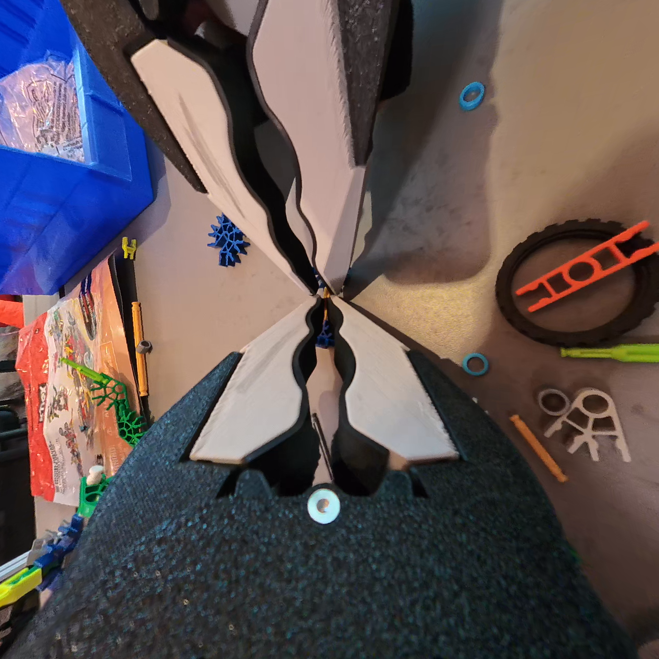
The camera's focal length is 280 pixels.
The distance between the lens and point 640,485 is 92 mm.
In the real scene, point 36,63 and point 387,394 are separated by 453 mm, point to point.
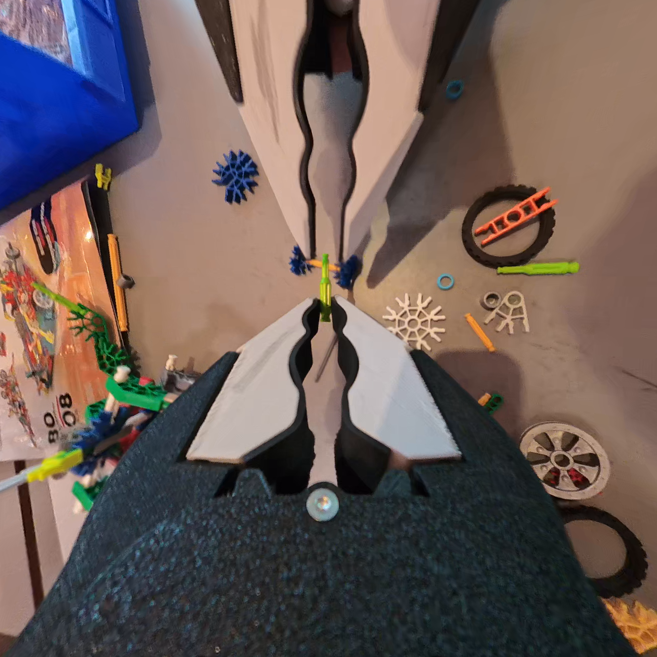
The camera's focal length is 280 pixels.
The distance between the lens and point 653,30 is 139 mm.
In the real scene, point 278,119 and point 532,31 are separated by 168 mm, point to point.
